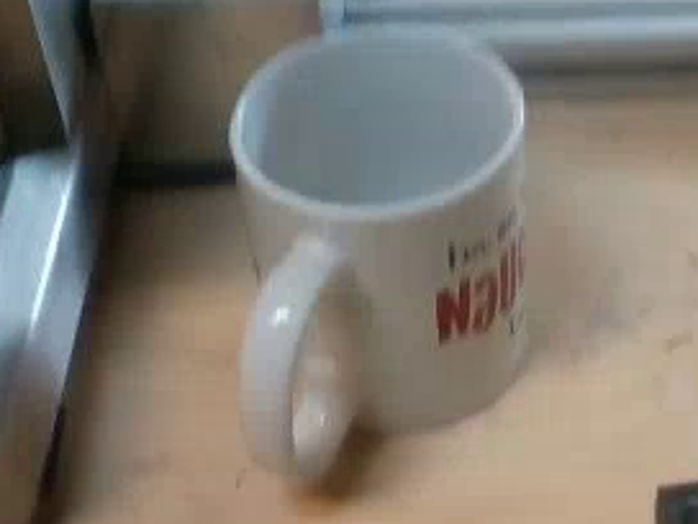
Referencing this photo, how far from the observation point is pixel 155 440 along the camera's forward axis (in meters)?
0.478

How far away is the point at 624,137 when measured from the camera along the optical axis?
56.0cm

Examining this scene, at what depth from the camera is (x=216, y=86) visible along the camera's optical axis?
53.3 centimetres

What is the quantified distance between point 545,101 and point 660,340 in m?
0.120

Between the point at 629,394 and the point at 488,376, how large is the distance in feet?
0.145

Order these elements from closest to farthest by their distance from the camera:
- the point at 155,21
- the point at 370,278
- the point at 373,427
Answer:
the point at 370,278, the point at 373,427, the point at 155,21

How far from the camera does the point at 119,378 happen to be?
1.631 ft

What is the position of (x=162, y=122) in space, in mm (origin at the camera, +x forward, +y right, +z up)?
(545, -65, 49)

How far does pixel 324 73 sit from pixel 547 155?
0.122 metres

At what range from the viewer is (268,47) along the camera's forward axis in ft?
1.712

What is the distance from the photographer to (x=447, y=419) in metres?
0.470

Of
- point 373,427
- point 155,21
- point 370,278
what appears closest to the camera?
point 370,278

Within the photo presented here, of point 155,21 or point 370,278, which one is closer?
point 370,278

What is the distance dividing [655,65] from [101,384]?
0.745 feet

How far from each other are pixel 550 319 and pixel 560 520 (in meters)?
0.077

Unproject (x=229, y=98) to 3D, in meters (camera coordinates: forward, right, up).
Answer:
(0.537, -0.041, 0.056)

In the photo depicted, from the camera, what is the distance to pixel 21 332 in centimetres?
44.7

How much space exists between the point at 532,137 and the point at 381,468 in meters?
0.157

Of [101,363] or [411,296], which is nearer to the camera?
[411,296]

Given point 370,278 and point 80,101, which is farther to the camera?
point 80,101

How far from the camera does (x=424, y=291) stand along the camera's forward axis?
42.7 centimetres

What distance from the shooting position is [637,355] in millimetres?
487

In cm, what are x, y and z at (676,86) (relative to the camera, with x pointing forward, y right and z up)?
(56.7, 11.6, 6.2)
